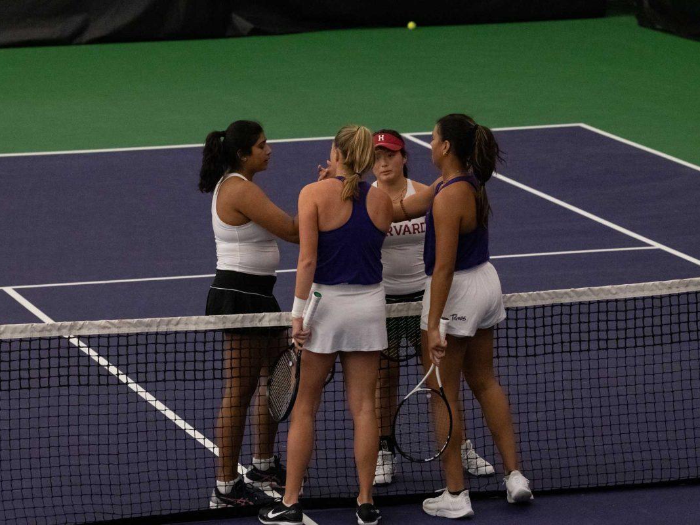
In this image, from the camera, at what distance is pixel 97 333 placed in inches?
524

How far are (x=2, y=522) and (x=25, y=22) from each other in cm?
2974

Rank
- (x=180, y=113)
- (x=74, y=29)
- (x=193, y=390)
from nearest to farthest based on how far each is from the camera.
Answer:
(x=193, y=390)
(x=180, y=113)
(x=74, y=29)

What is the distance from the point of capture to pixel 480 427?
50.7ft

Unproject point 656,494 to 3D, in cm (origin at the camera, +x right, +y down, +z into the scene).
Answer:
(166, 125, 1381)

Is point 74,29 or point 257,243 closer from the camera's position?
point 257,243

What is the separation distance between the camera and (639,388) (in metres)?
16.6

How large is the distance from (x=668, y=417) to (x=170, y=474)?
3.28 meters

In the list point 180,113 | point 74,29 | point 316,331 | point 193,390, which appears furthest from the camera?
point 74,29

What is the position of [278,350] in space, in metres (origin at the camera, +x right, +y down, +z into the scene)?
(-0.39, 0.48, 13.78)

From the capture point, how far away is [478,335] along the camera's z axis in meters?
13.4

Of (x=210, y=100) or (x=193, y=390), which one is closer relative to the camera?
(x=193, y=390)

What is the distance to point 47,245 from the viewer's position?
77.4 feet

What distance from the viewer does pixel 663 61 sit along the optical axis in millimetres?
40437

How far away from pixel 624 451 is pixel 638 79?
77.9 ft

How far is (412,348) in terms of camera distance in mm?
17748

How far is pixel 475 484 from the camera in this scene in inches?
558

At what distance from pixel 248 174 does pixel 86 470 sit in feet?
6.94

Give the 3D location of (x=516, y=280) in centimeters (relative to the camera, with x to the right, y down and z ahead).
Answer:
(141, 15, 2160)

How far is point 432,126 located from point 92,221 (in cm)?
867

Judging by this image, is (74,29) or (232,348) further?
(74,29)

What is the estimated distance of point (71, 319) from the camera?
64.8ft

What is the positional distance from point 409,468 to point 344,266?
2.39 metres
